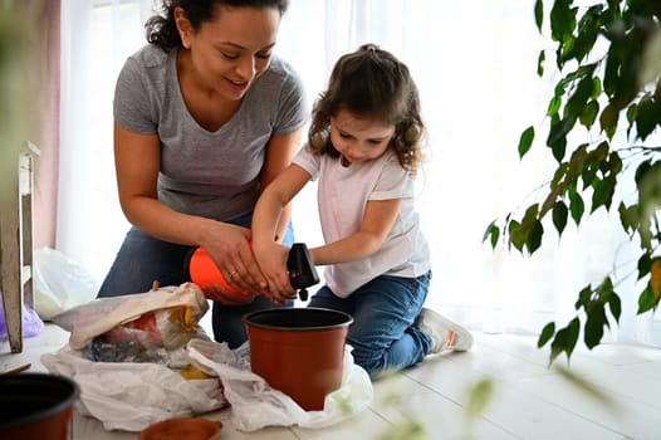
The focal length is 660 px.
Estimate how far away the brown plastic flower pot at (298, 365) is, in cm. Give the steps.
Opposite edges: (245, 321), (351, 321)
True size ≈ 18.3 cm
Size in pixels = 351 − 245 = 106 px
Depth = focal length × true size / size in pixels = 660 × 18.3 / 106 = 113.9 cm
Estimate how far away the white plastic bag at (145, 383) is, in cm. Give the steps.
Opposite edges: (42, 364), (226, 400)
True size ≈ 32.1 cm
Size in pixels = √((226 − 42)² + (400 − 364)²) = 187 px
Depth = focal length × true size / size in pixels = 660 × 32.1 / 187 = 113.3 cm
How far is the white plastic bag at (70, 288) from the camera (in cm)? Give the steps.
Opposite edges: (47, 247), (47, 320)
True size ≈ 24.4 cm
Size in pixels = 320 − 247 = 73 px
Depth = focal length × true size / size in pixels = 660 × 24.4 / 73 = 220.6 cm
